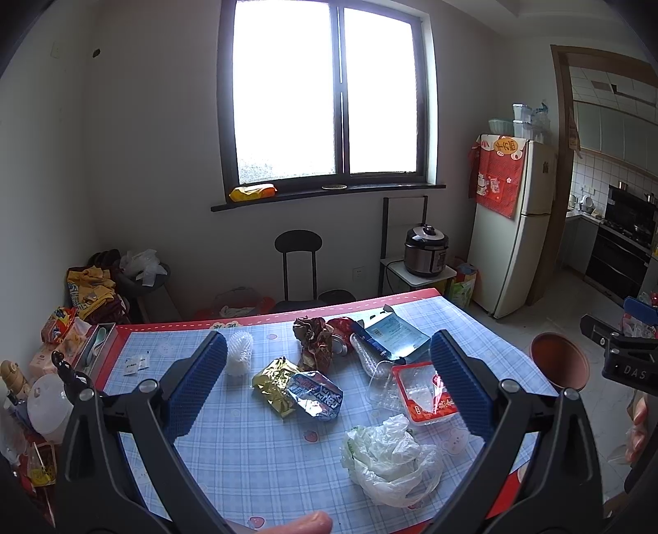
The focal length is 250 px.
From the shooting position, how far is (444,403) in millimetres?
370

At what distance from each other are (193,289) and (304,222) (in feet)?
2.544

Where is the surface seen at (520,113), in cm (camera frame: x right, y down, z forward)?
(124.6, -98.2, 107.9)

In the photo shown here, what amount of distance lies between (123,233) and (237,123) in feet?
2.938

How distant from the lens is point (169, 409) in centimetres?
5.9

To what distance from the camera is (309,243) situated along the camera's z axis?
1.289 metres

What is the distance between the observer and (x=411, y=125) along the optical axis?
1.578 m

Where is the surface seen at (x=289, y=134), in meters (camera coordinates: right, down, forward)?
(-0.234, -0.754, 1.334)

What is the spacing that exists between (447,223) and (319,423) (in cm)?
180.3

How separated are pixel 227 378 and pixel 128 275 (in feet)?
2.837

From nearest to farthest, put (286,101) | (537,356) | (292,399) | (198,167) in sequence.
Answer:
(292,399), (537,356), (198,167), (286,101)

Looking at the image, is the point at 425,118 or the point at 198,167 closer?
the point at 198,167

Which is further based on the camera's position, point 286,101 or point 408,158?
point 408,158

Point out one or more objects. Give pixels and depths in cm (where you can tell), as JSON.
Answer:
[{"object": "white foam net", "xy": [239, 355]}, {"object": "blue carton", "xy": [391, 333], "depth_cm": 59.4}, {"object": "red-rimmed clear tray", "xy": [423, 394]}, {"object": "blue checked table", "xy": [246, 452], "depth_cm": 35.2}, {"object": "blue-silver wrapper", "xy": [316, 394], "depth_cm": 45.4}, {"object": "crumpled white plastic bag", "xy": [391, 456], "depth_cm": 29.4}]

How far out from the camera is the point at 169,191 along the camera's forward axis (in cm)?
109.3

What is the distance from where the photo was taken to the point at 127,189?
38.93 inches

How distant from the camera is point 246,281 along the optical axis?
1.452 metres

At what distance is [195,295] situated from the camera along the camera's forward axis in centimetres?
136.1
